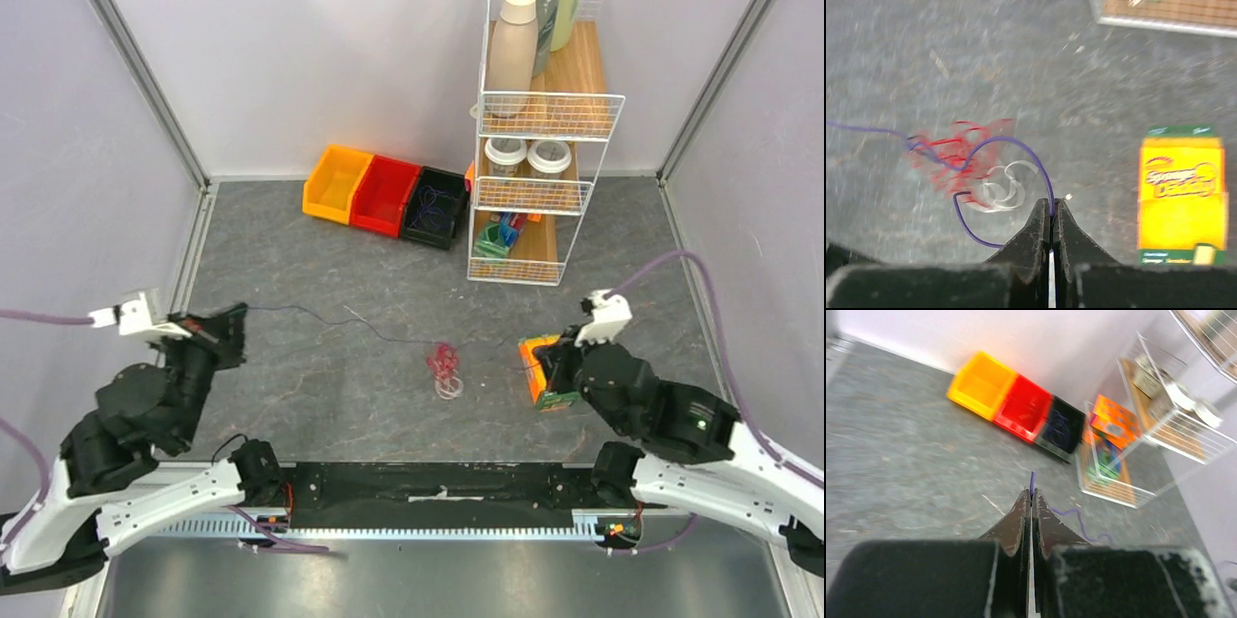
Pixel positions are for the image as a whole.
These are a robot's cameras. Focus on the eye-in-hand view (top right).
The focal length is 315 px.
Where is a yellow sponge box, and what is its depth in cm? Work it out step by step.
Pixel: (1182, 190)
Endpoints: (1139, 194), (1228, 195)
Apparent span = √((1228 − 1139)² + (195 − 194)²) = 89 px
Real span ≈ 7.6 cm
Depth = focal length × real span ÷ apparent span = 315 × 7.6 ÷ 89 = 26.9 cm
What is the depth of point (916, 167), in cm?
46.1
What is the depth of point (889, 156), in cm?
48.3
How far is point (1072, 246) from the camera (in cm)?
9.1
